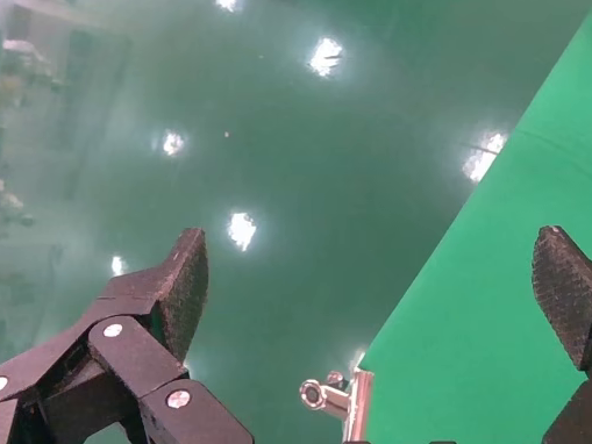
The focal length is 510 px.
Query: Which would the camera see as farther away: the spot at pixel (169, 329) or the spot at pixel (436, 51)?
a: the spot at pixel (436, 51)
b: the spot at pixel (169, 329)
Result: a
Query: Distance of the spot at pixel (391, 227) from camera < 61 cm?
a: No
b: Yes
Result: b
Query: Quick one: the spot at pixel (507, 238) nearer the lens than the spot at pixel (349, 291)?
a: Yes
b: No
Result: a
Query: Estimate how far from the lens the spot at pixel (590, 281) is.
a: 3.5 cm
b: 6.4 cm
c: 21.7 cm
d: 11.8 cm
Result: d
